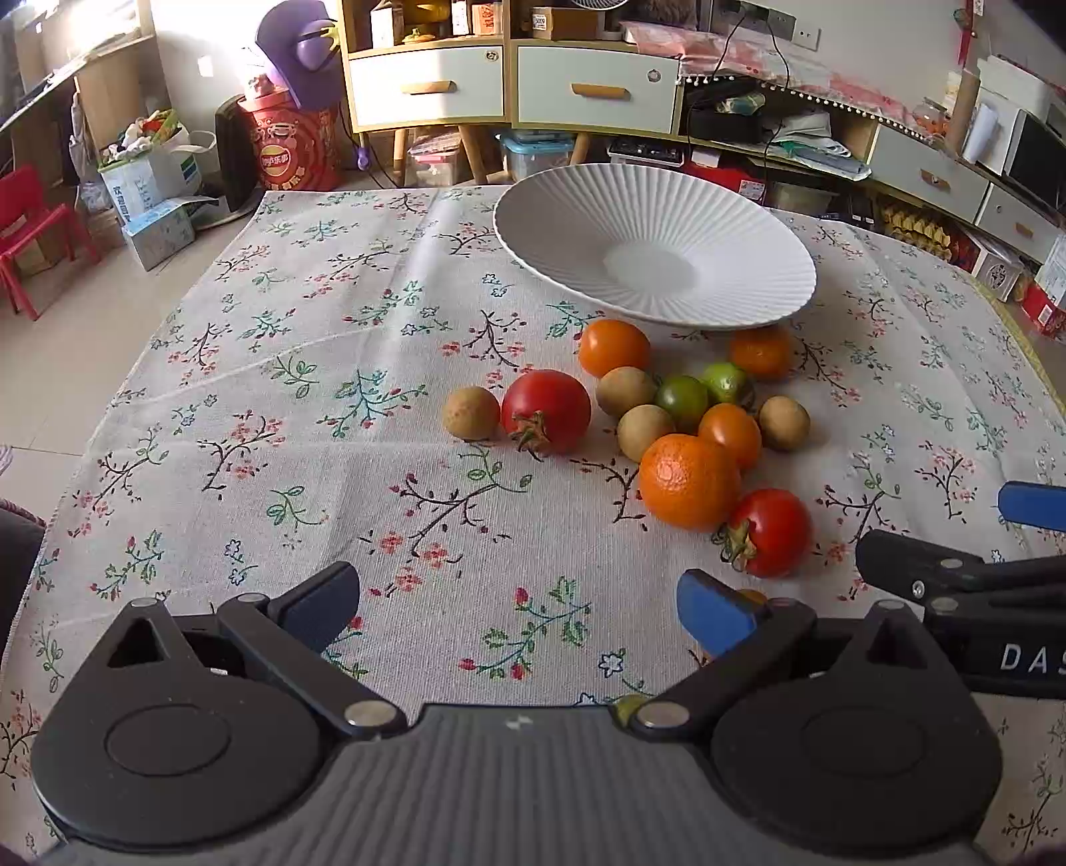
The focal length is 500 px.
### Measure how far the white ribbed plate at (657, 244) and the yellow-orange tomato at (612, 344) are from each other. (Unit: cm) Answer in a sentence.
The distance separating the white ribbed plate at (657, 244) and the yellow-orange tomato at (612, 344) is roughly 14.2 centimetres.

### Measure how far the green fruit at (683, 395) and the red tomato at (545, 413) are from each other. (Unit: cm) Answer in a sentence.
The distance separating the green fruit at (683, 395) and the red tomato at (545, 413) is roughly 6.8 centimetres.

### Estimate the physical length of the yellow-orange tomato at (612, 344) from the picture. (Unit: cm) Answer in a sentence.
A ruler laid along the yellow-orange tomato at (612, 344) would read about 3.6 centimetres.

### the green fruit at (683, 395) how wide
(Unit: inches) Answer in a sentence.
For the green fruit at (683, 395), the width is 1.0 inches.

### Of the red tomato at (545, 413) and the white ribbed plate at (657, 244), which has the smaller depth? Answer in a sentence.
Between the white ribbed plate at (657, 244) and the red tomato at (545, 413), the nearer to the camera turns out to be the red tomato.

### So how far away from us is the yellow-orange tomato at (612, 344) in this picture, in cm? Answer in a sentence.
The z-distance from the camera to the yellow-orange tomato at (612, 344) is 23.8 centimetres.

